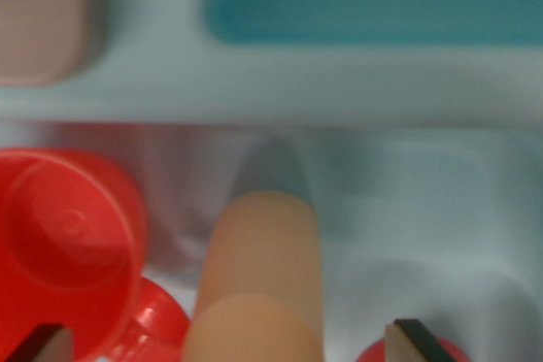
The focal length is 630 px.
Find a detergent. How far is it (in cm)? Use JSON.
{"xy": [260, 264], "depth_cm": 13.3}
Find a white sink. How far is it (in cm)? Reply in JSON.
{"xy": [433, 208], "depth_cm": 18.9}
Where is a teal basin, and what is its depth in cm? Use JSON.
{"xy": [382, 22], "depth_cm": 16.5}
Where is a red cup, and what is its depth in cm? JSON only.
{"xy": [21, 249], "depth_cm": 19.0}
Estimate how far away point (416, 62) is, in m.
0.13
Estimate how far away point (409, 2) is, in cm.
16.5
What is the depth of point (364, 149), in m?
0.19
